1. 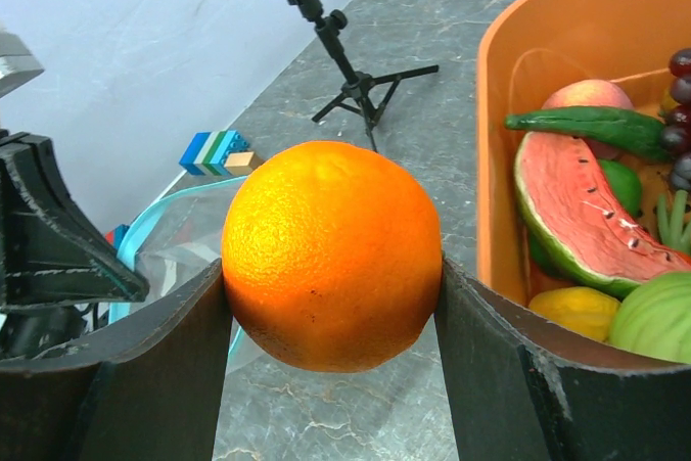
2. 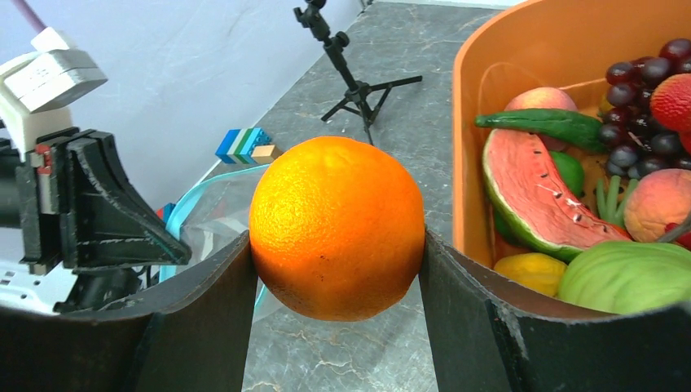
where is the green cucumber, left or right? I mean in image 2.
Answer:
Right.
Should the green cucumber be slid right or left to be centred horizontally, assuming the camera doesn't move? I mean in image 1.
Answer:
Left.
